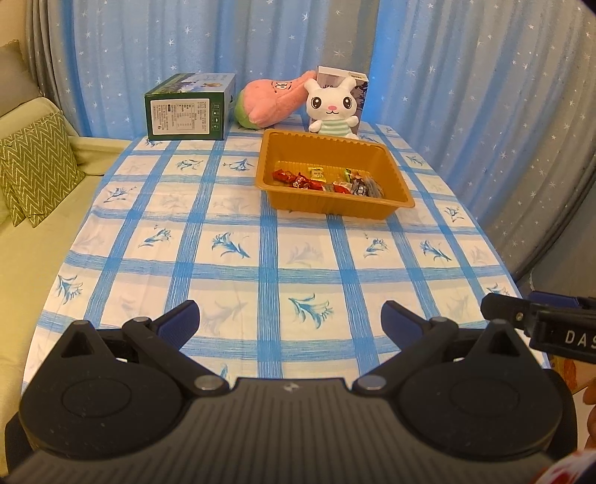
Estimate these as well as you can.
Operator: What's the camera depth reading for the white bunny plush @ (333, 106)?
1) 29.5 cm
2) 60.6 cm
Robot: 2
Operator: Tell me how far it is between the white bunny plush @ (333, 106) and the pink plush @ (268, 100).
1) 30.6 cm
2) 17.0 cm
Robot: 2
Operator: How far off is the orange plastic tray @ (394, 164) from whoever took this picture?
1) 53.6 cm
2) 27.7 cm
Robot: 1
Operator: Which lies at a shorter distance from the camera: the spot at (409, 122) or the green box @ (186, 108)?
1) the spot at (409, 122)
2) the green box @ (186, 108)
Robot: 2
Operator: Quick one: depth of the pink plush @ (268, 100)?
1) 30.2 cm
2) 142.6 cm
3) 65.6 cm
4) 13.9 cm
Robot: 3
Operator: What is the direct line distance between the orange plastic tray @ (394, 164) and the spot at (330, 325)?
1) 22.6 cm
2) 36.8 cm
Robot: 2
